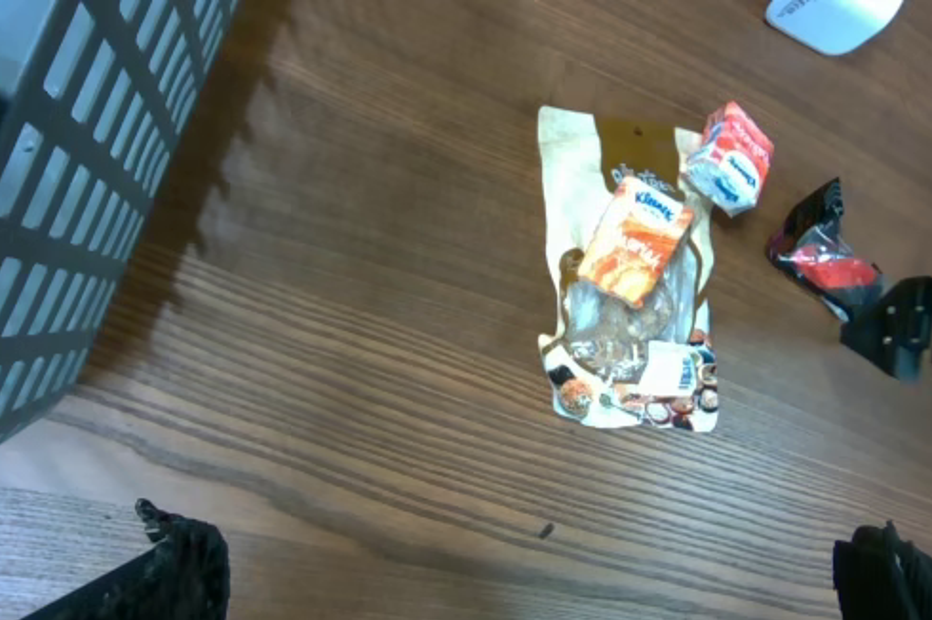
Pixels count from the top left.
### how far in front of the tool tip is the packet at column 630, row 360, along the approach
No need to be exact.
About 31 centimetres.

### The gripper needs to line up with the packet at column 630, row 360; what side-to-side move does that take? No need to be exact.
Probably 7 centimetres to the right.

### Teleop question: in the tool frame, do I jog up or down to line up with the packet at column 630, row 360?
Shift down.

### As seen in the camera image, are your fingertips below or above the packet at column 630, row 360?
The fingertips appear below the packet at column 630, row 360 in the camera image.

